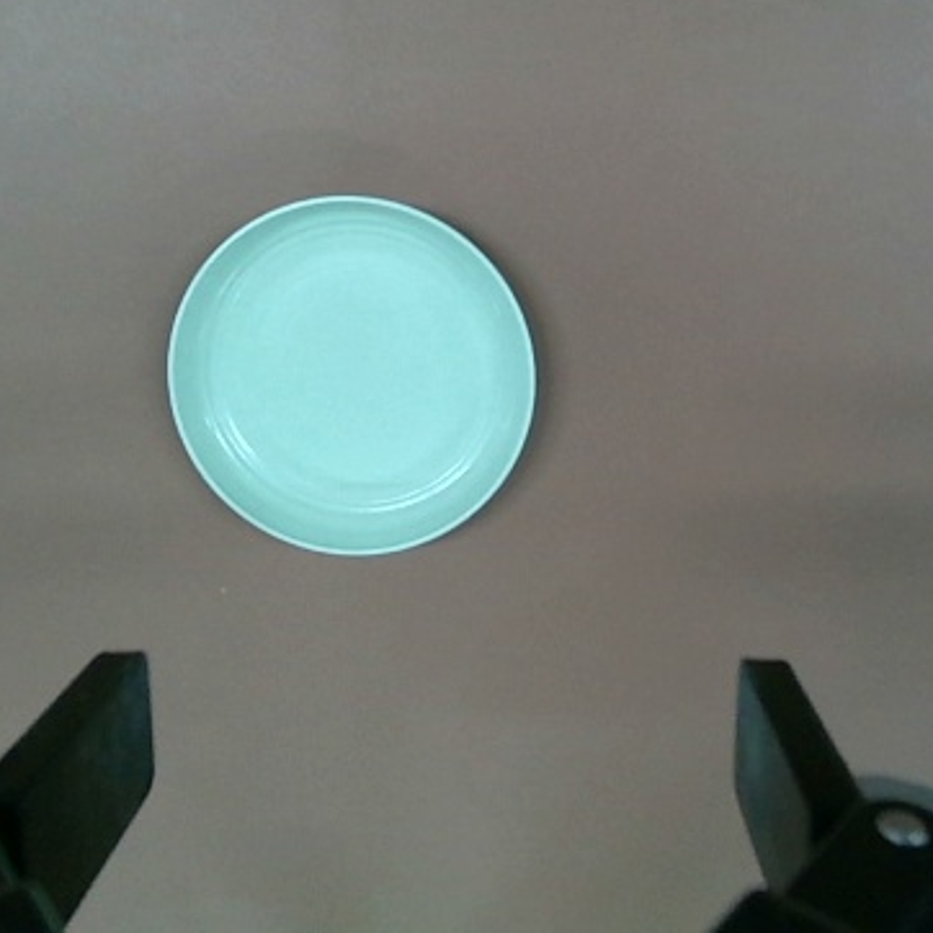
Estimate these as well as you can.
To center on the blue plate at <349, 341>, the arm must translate left.
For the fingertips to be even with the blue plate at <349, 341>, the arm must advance 396 millimetres.
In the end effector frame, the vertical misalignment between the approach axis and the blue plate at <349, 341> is 1 millimetre up.
